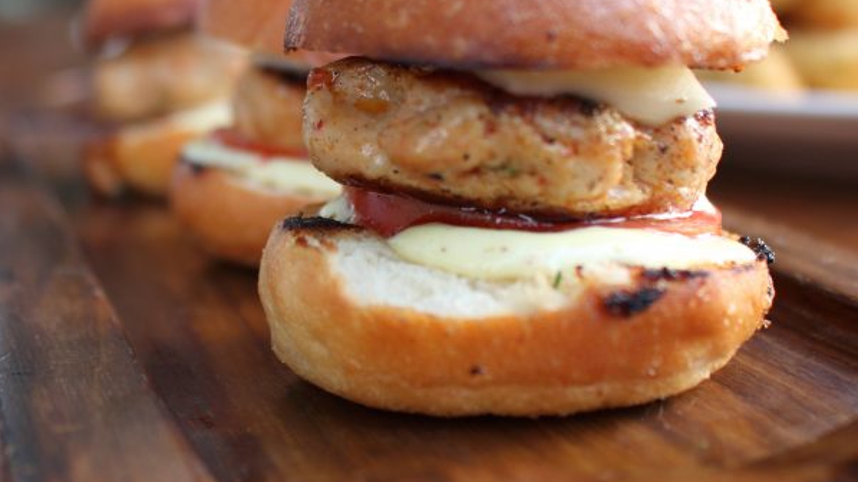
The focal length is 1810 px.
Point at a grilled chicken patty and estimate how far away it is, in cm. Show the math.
Pixel: (498, 145)
Edges: (304, 116), (710, 175)
Span in pixels = sqrt((710 - 304)**2 + (175 - 116)**2) = 410 px
Physical span ~ 5.8 cm
Distance from the camera = focal length * physical span / span in pixels = 1810 * 5.8 / 410 = 25.6 cm
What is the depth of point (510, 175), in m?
0.253
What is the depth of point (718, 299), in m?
0.249
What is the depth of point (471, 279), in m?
0.252
